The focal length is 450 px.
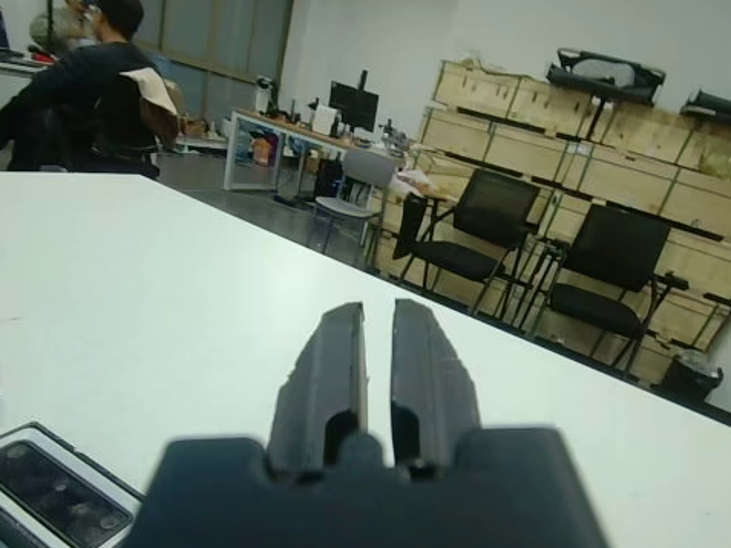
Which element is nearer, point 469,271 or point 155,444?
point 155,444

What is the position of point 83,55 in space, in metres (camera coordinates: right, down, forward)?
(-1.207, -0.928, 2.086)

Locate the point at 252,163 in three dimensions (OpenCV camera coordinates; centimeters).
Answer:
(-113.1, -109.6, 474.4)

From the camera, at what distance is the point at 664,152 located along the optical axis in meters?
2.504

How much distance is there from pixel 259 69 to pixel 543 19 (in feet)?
11.132

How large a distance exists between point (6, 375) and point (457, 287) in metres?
2.542

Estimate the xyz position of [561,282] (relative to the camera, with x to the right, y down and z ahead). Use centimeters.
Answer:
(112.3, 4.9, 259.0)

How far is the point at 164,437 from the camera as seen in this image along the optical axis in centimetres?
30.3

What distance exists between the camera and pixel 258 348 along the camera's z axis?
0.444 m

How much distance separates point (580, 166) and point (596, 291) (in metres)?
0.716

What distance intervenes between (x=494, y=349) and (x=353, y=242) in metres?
2.717

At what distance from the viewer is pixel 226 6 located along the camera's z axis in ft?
16.052

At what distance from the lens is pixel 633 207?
2.496 meters

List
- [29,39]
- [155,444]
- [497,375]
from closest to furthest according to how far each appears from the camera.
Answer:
1. [155,444]
2. [497,375]
3. [29,39]

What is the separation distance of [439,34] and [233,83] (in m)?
2.249

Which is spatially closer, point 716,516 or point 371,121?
point 716,516

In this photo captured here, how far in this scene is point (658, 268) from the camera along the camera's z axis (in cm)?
244.0

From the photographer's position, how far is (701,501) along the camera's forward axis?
38.0 centimetres

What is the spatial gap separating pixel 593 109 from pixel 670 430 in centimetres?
260.8

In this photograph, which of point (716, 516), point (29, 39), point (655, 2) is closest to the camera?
point (716, 516)

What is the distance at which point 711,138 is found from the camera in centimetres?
239.9

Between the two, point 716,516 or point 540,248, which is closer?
point 716,516

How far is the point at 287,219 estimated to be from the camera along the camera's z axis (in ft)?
11.644
